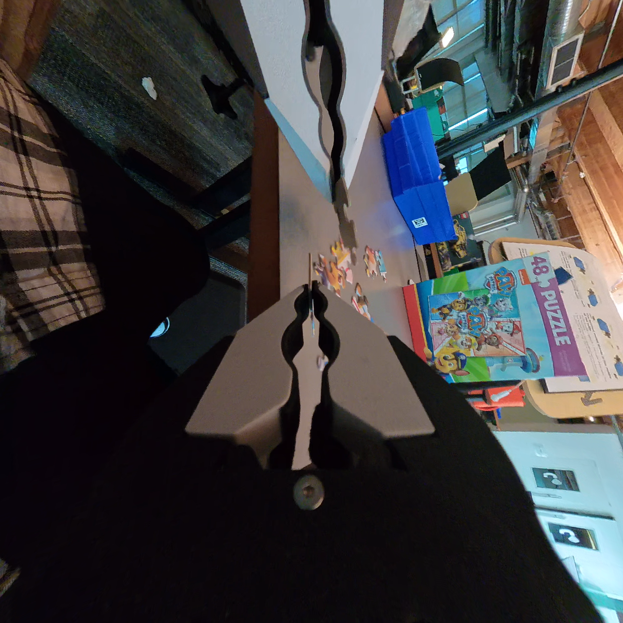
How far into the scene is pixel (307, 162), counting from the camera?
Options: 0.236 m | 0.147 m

0.147 m

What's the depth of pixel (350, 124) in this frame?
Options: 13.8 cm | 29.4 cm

13.8 cm

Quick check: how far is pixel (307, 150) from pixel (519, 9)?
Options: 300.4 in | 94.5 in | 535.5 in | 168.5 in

300.4 in

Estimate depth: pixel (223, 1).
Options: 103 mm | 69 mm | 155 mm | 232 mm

103 mm

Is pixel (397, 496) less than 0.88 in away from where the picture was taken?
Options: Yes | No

No

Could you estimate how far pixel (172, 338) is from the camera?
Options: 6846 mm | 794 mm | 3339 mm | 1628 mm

794 mm

